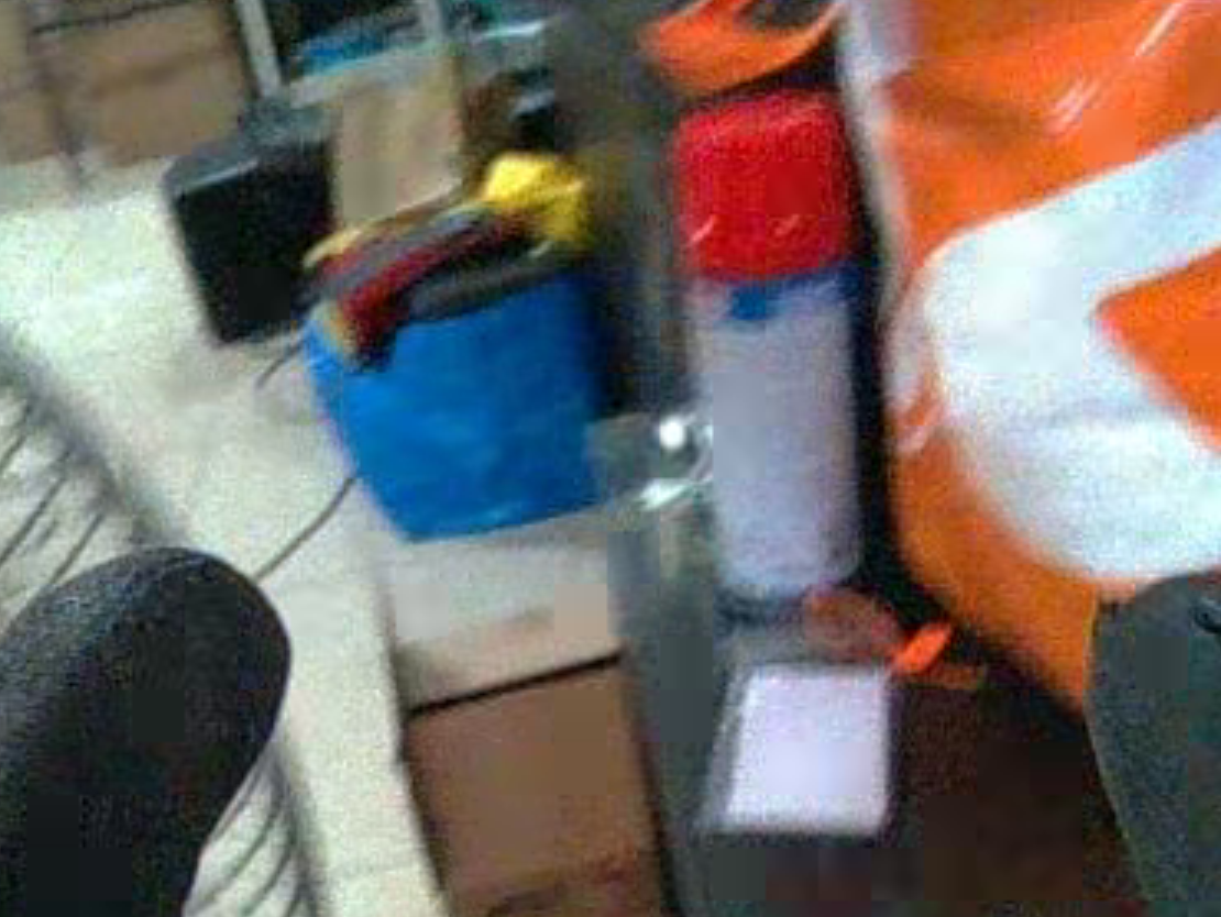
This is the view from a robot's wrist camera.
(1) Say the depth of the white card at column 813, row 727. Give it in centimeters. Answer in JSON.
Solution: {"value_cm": 46.8}
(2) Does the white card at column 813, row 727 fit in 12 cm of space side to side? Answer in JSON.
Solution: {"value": true}
